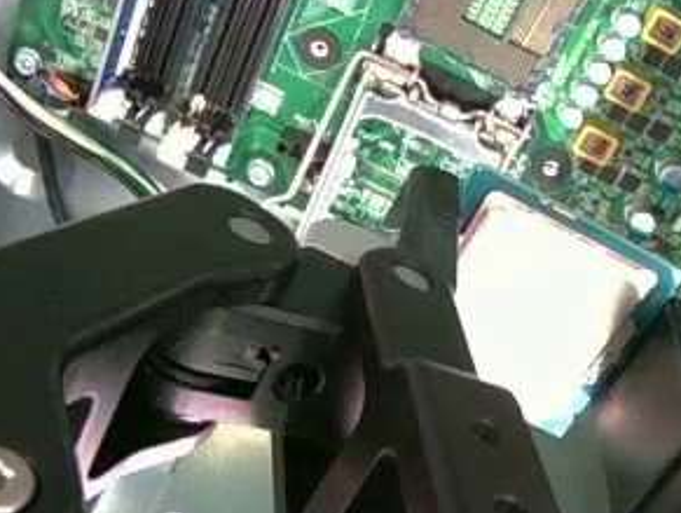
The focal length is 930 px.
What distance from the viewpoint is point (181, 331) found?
0.345 ft

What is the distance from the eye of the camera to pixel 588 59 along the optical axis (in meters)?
0.26

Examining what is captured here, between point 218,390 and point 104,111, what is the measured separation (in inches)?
6.88

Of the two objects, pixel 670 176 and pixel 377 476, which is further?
pixel 670 176

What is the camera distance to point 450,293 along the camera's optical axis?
0.373 ft

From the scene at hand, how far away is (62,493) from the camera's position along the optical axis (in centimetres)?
6.9

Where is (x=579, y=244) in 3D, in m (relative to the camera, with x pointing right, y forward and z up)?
(0.037, 0.141, 0.002)

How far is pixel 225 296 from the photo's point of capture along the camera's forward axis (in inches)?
4.10

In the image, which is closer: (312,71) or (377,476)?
(377,476)

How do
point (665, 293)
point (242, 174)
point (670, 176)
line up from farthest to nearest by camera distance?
point (242, 174)
point (670, 176)
point (665, 293)

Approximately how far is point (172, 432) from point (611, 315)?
7.5cm

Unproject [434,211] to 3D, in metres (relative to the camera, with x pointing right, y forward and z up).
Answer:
(0.014, 0.135, 0.006)

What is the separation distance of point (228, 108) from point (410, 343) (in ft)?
0.62

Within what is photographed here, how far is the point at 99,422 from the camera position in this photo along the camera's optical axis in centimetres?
9.7

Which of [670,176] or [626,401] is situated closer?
[626,401]

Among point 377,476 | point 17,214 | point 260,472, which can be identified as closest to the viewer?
point 377,476

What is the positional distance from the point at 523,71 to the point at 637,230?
0.06 m

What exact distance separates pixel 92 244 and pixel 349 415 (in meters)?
0.03

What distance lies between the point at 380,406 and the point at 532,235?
2.25 inches

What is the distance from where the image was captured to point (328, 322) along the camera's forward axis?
112mm

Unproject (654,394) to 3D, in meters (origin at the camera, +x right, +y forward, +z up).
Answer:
(0.048, 0.135, -0.021)

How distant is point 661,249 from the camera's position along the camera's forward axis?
28.2 centimetres

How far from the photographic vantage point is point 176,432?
105 mm
